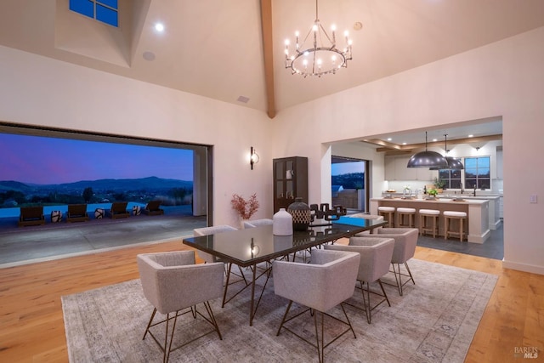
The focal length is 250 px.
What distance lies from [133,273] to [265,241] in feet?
7.89

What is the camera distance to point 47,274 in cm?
366

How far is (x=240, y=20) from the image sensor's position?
4633 millimetres

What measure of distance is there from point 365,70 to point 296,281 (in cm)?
456

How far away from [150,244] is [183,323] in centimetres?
344

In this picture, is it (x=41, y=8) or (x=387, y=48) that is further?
(x=387, y=48)

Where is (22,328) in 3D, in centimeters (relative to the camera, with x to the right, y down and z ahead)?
(-227, 134, 230)

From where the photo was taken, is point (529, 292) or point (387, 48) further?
point (387, 48)

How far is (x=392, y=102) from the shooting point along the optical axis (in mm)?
4859

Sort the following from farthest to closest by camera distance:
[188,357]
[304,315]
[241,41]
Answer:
[241,41]
[304,315]
[188,357]

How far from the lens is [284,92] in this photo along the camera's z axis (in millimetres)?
6289

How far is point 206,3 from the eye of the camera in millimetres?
4180

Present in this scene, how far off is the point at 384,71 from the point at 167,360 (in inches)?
213

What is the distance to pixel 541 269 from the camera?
3461mm

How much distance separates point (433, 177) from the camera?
9.46 meters

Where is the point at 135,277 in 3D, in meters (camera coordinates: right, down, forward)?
(-1.91, 1.34, 3.52)

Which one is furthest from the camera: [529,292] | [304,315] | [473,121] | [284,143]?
[284,143]

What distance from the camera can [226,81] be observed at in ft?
18.5

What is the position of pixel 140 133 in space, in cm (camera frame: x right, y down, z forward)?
(-256, -93, 490)

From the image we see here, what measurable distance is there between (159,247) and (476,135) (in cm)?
954

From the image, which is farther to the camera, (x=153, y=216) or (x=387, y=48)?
(x=153, y=216)

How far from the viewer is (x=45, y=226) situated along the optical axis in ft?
25.9

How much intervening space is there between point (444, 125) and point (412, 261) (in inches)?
92.4
